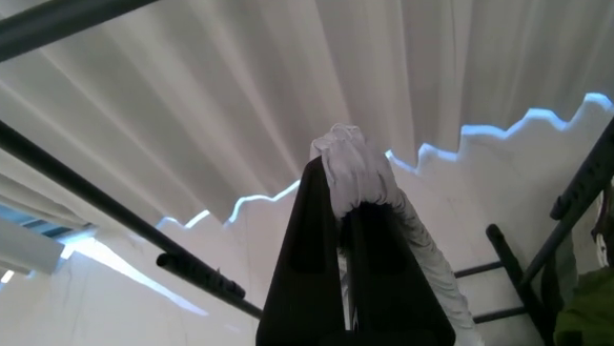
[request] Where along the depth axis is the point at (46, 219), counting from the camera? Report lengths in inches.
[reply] Depth: 57.1 inches.
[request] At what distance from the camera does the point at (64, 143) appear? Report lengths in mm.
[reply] Approximately 1076 millimeters.
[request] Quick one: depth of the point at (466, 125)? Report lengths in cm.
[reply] Looks like 134.4 centimeters.
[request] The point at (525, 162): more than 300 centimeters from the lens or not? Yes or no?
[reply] no
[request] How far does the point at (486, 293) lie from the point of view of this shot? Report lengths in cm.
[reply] The point at (486, 293) sits about 105.1 centimeters away.
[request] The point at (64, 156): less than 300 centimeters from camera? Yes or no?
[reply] yes
